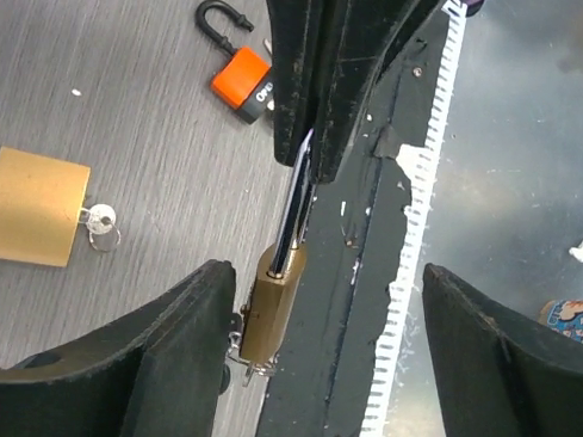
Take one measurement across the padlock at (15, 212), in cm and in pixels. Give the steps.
Physical size ~ 6.5 cm
Opposite edges: (9, 259), (24, 151)
Size in pixels = sqrt((24 - 9)**2 + (259 - 151)**2) = 109 px
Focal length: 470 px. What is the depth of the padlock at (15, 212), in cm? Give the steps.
Depth = focal length * physical size / size in pixels = 470 * 6.5 / 109 = 28.0 cm
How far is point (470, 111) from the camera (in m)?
0.50
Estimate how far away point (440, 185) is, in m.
0.48
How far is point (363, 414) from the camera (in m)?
0.42
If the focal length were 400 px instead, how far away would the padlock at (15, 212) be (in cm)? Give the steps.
Depth = focal length * physical size / size in pixels = 400 * 6.5 / 109 = 23.9 cm
